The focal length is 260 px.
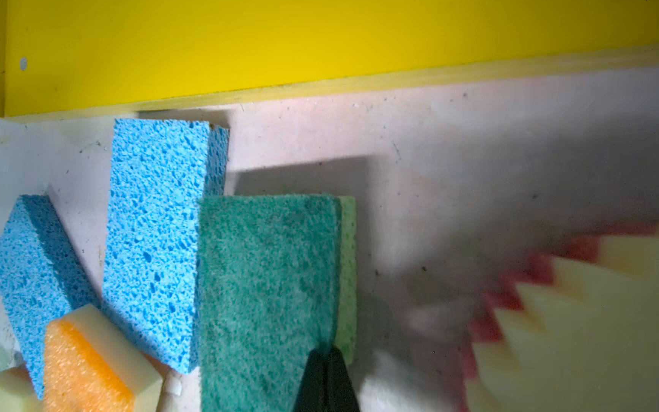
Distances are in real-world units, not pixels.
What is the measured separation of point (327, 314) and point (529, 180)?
80 millimetres

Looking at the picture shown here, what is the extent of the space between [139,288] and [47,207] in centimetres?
12.8

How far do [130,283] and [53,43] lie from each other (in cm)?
16.3

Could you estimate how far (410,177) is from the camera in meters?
0.103

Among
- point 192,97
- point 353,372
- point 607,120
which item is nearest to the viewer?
point 607,120

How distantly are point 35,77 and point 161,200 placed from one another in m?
0.156

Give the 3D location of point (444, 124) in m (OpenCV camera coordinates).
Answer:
(0.043, -0.028, 0.099)

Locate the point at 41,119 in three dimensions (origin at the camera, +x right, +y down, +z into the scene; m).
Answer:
(-0.226, -0.063, 0.197)

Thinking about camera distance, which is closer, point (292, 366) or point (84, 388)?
point (292, 366)

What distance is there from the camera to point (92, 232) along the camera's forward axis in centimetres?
17.7

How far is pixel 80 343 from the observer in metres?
0.130

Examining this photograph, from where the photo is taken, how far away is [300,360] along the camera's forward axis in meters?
0.084

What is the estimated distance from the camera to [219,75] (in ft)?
0.409

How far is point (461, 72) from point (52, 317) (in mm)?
274

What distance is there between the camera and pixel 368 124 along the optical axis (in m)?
0.109

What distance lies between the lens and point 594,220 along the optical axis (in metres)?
0.084

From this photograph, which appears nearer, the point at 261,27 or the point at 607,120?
the point at 607,120

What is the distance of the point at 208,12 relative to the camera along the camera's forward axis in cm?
12.4

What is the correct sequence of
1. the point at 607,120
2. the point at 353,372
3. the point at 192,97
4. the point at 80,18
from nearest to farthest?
1. the point at 607,120
2. the point at 353,372
3. the point at 192,97
4. the point at 80,18

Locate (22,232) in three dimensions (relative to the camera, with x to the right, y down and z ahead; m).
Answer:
(-0.227, 0.018, 0.181)

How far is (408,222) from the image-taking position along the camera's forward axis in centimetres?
10.3

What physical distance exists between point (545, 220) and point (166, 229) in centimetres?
16.5
